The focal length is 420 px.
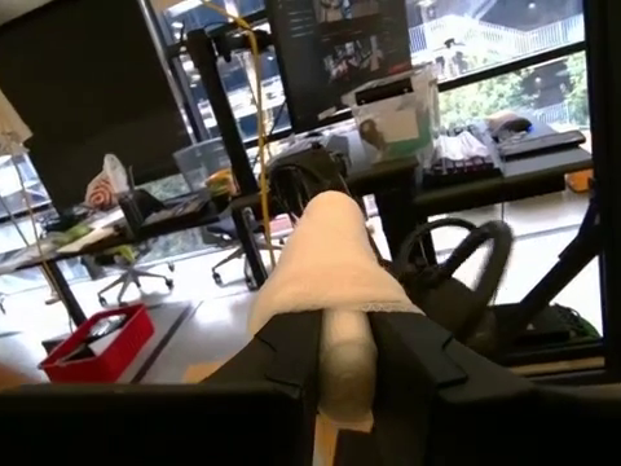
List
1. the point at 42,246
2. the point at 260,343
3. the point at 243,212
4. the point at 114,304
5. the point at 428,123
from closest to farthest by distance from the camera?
the point at 260,343
the point at 428,123
the point at 243,212
the point at 42,246
the point at 114,304

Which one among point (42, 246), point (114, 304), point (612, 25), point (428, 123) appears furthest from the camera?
point (114, 304)

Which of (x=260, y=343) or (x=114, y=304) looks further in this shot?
(x=114, y=304)

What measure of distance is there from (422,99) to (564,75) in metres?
2.620

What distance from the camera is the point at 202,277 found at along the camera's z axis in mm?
3385

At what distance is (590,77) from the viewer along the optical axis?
45.9 centimetres

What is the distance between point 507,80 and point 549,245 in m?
1.289

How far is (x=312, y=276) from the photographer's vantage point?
9.9 cm

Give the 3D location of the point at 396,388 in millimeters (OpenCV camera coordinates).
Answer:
(16, 29, 77)

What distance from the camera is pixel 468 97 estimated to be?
300.8 cm

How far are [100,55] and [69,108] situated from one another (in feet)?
1.650

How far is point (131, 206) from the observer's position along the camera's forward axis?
6.769ft

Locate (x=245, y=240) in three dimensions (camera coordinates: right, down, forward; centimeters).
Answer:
(-36.7, 4.0, 232.7)

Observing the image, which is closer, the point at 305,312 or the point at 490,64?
the point at 305,312

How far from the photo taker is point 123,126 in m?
3.232

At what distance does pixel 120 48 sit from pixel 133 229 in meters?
1.771

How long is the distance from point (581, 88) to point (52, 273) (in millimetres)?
3653

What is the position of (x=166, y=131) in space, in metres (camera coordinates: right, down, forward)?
(-1.125, -0.790, 3.214)

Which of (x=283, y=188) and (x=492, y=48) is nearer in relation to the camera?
(x=283, y=188)

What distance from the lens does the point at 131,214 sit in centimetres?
205.9

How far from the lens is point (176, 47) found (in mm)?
3029

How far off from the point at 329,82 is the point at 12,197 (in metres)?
3.662

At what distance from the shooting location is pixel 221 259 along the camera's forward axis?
11.126ft
